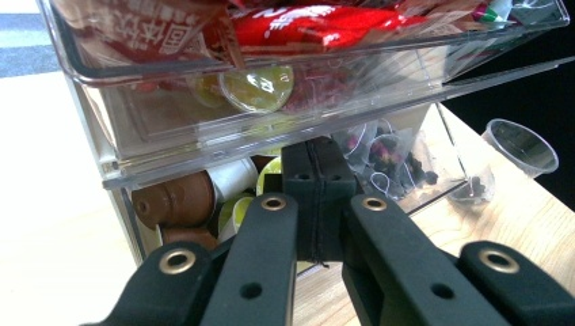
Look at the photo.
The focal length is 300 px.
Input: Report the depth value at the spot at pixel (417, 114). Use a full sentence.
Output: From where the picture was taken, the spot at pixel (417, 114) is about 27.7 centimetres away.
Input: What is the Euclidean distance between the spot at pixel (373, 253) and the spot at pixel (417, 114)? Use a full sentence.
Output: The spot at pixel (417, 114) lies at a distance from the spot at pixel (373, 253) of about 24.6 centimetres.
Input: What's nearer the camera in this picture, the spot at pixel (30, 256) or the spot at pixel (376, 260)? Use a full sentence.
Output: In the depth comparison of the spot at pixel (30, 256) and the spot at pixel (376, 260), the closer one is the spot at pixel (376, 260).
Input: Find the depth of the spot at pixel (33, 34). Use a full sentence.
Output: From where the picture was taken, the spot at pixel (33, 34) is about 129.2 centimetres away.
Input: Find the depth of the spot at pixel (492, 152). Use a full sentence.
Output: The spot at pixel (492, 152) sits 28.7 centimetres from the camera.
